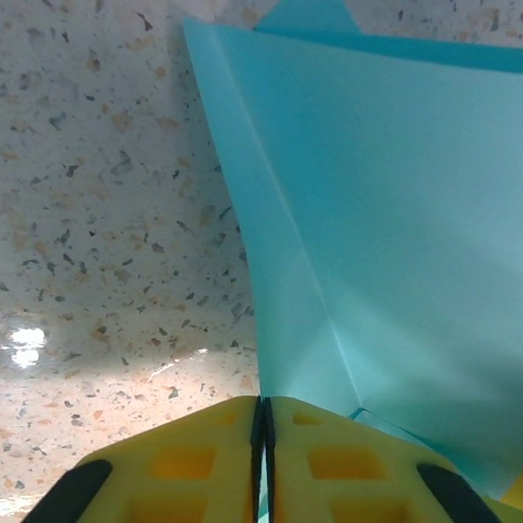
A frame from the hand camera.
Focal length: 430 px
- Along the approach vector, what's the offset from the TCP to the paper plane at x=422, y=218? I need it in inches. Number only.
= 1.5
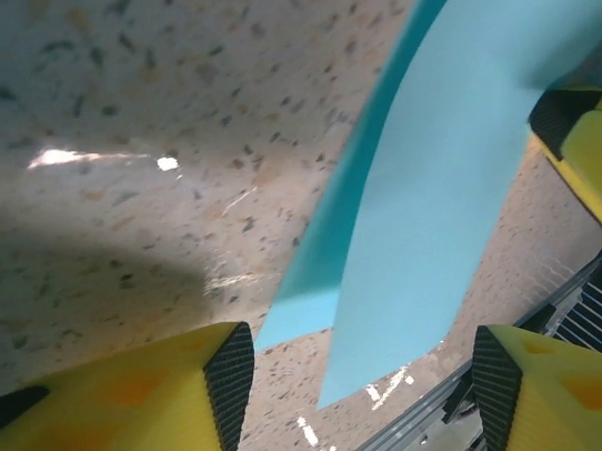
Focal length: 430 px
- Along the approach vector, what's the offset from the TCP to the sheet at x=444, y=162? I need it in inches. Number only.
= 2.1
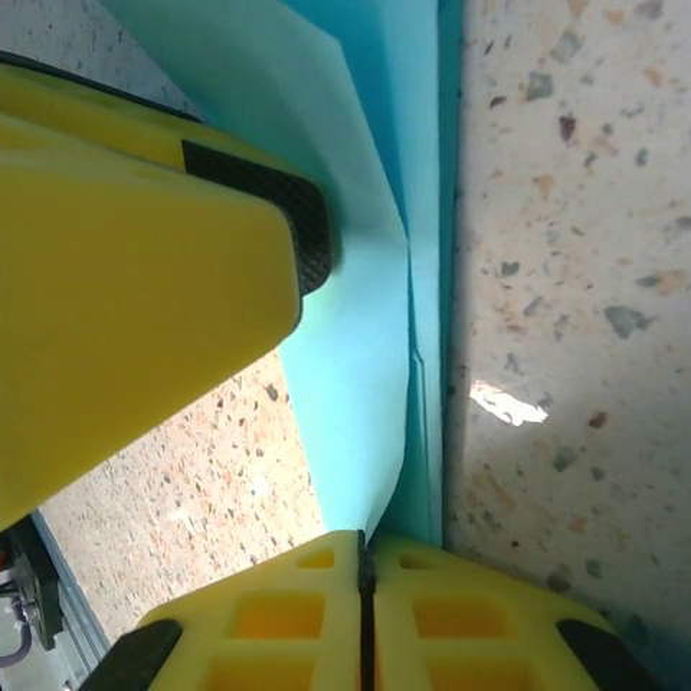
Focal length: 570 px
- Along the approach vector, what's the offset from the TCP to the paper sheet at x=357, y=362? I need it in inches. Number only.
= 0.3
